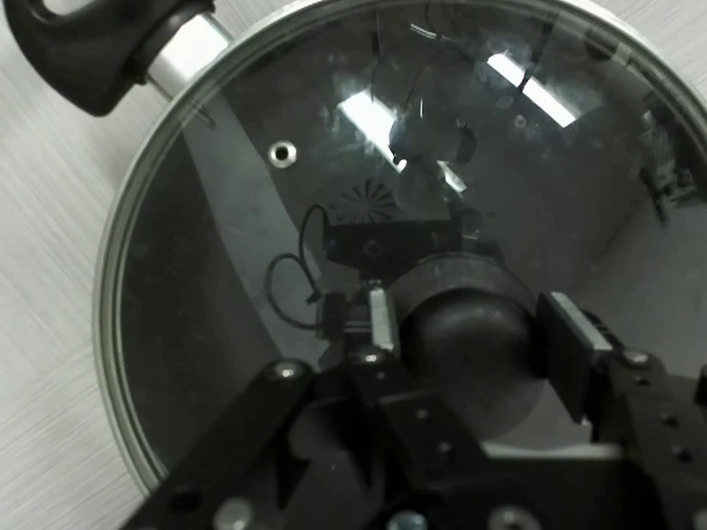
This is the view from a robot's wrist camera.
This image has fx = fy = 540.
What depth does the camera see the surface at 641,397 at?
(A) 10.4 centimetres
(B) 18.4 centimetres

A

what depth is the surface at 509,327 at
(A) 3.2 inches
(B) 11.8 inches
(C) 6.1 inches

C

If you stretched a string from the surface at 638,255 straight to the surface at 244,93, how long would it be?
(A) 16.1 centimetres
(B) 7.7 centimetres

A

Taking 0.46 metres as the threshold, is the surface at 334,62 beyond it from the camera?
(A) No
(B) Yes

A

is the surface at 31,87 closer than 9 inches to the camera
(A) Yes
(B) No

B

